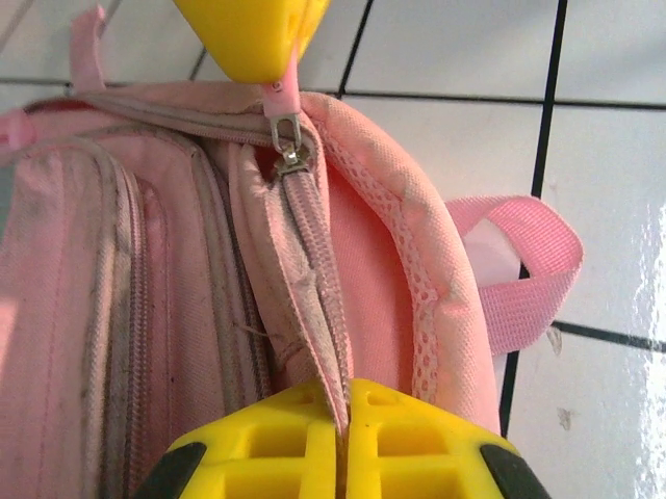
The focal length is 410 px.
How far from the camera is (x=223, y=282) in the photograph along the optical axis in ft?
0.375

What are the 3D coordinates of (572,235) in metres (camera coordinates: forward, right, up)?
(0.157, 0.093, 0.006)

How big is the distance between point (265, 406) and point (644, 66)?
0.211m

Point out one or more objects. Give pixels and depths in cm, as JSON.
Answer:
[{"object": "main zipper", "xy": [312, 240], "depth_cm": 9.3}]

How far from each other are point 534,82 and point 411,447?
18.1 centimetres

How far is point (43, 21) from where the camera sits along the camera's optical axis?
32.2 centimetres

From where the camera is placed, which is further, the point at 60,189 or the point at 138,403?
the point at 60,189

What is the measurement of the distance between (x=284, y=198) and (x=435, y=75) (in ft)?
0.471

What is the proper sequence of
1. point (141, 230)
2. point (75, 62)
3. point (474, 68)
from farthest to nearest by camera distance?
point (75, 62), point (474, 68), point (141, 230)

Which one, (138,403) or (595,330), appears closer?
(138,403)

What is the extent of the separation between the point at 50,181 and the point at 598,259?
20.2cm

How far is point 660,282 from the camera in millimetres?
147

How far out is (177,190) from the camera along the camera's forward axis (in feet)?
0.452

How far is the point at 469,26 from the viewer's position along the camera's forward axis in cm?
21.0

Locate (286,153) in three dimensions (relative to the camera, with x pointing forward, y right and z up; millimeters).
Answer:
(105, -11, 25)

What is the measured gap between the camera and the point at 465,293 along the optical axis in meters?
0.097

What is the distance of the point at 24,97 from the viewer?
0.957 ft

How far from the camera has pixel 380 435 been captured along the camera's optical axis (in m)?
0.069
